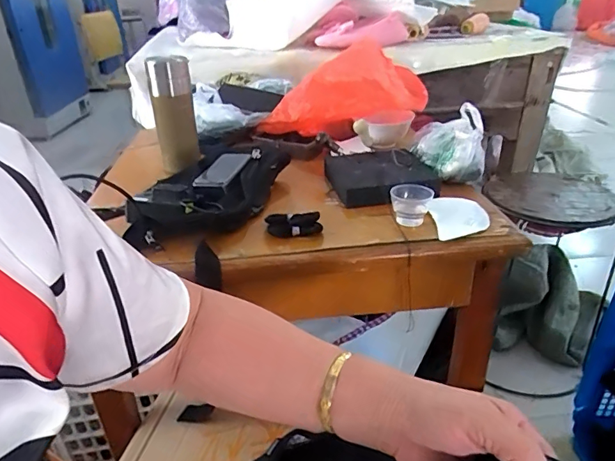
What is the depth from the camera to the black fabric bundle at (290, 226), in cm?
62.0
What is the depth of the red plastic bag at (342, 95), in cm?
87.3
